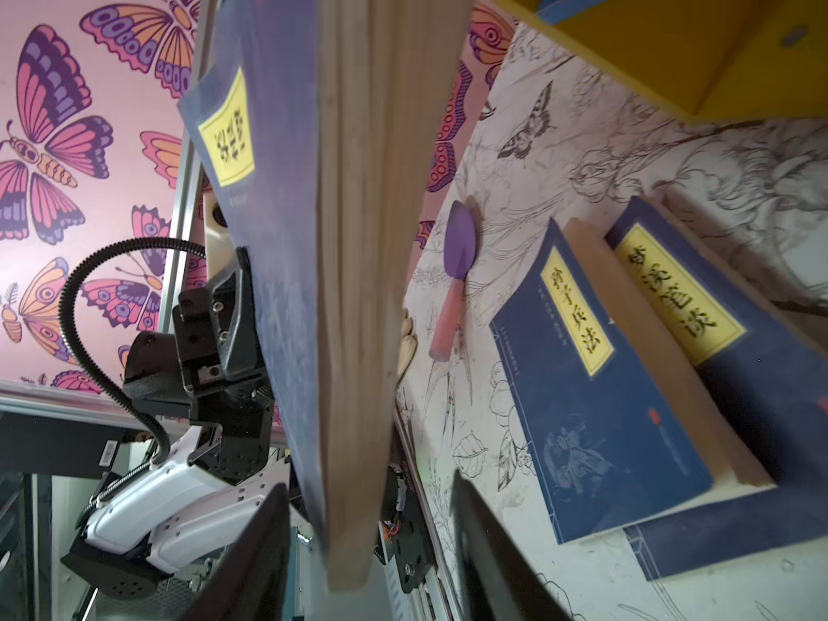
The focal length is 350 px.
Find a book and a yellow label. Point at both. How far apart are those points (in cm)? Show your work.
Book: at (635, 449), depth: about 19.5 cm
Yellow label: at (704, 328), depth: about 19.4 cm
Difference across the image: about 7.4 cm
Depth difference = 19.5 - 19.4 = 0.1 cm
Distance = sqrt(difference across the image^2 + depth difference^2) = sqrt(7.4^2 + 0.1^2) = 7.4 cm
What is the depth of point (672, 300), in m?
0.213
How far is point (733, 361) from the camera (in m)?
0.180
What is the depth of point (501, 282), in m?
0.388
